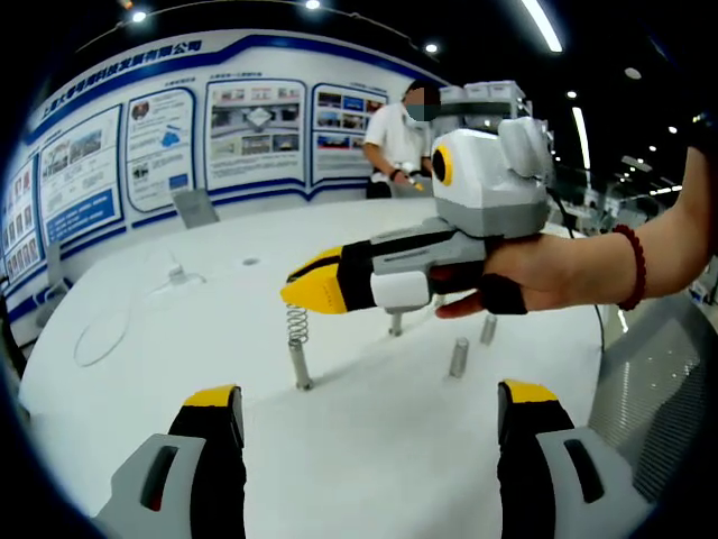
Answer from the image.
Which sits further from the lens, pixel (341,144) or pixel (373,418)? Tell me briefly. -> pixel (341,144)
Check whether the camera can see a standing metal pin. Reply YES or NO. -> YES
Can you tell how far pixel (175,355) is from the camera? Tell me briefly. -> Approximately 21.5 cm.
